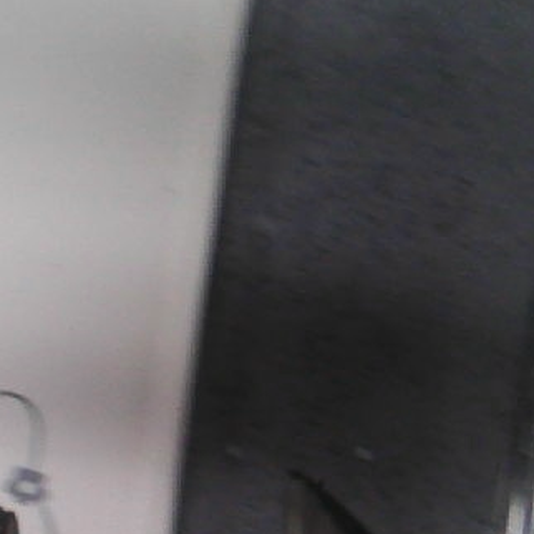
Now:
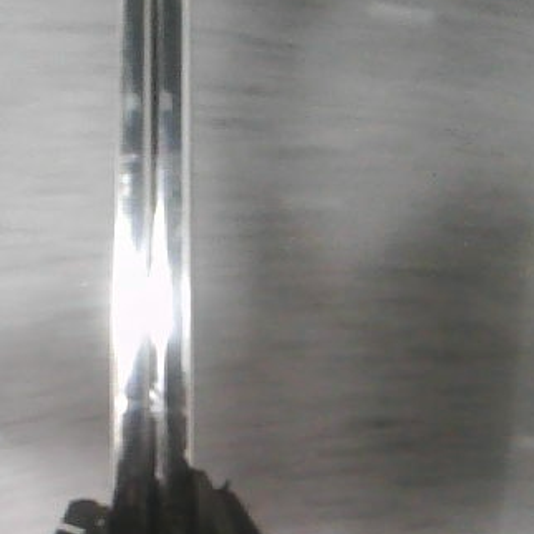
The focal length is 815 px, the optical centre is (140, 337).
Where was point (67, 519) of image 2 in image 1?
on the gripper
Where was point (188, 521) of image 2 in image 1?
on the gripper
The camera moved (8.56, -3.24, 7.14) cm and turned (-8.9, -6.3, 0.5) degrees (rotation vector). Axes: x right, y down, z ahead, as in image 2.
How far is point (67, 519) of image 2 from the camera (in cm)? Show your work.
Same point in image 1: it moves with the camera, so can't triangulate
Estimated depth ≈ 10.7 cm
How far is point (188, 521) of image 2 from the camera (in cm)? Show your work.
Same point in image 1: it moves with the camera, so can't triangulate
Estimated depth ≈ 10.7 cm
